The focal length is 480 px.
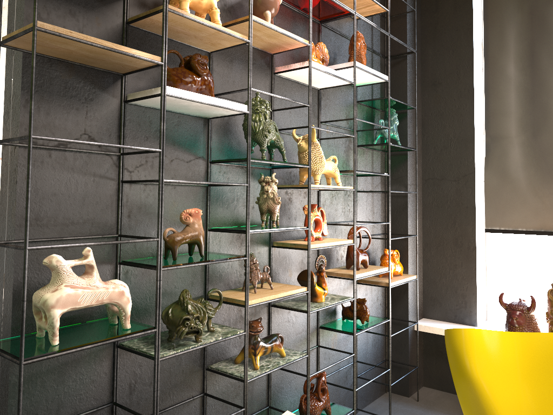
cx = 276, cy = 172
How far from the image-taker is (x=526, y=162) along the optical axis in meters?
3.59

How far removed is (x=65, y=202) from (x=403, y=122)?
283 cm

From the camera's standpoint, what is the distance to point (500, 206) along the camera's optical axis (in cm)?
368

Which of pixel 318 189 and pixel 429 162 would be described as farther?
pixel 429 162

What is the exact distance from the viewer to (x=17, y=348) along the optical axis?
4.97ft

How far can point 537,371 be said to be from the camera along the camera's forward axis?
7.78 ft

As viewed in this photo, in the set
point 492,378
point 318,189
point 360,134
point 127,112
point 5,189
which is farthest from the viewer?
point 360,134

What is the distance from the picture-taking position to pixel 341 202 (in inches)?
133

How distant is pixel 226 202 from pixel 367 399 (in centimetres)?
214

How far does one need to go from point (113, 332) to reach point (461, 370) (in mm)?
1735

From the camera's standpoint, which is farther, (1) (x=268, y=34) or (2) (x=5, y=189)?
(1) (x=268, y=34)

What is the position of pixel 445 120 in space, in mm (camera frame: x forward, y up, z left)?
(3982, 434, -1407)

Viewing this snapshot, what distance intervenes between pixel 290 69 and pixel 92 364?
5.84ft

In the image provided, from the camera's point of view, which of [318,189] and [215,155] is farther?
[318,189]

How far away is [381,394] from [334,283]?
1.19 m

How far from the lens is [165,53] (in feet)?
6.08

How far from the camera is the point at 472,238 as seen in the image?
3801 millimetres

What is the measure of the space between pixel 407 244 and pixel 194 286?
211 centimetres

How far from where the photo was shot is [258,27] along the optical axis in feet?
7.81

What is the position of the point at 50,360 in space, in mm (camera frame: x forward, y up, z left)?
(1742, -685, 824)

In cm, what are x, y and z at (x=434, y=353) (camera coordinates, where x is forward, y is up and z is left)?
(394, -149, -130)

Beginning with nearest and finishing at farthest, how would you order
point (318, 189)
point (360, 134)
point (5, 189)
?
point (5, 189) → point (318, 189) → point (360, 134)

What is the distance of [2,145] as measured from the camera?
5.56 ft
